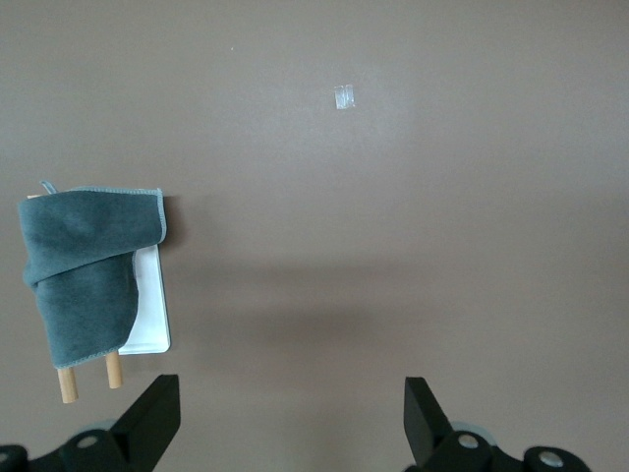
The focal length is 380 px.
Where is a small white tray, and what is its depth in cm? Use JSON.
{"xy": [149, 338], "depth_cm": 55.9}
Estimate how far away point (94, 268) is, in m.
0.434
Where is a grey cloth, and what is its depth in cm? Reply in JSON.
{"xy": [84, 233], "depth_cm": 42.1}
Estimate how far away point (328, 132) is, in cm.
51.8
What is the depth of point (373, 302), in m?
0.556
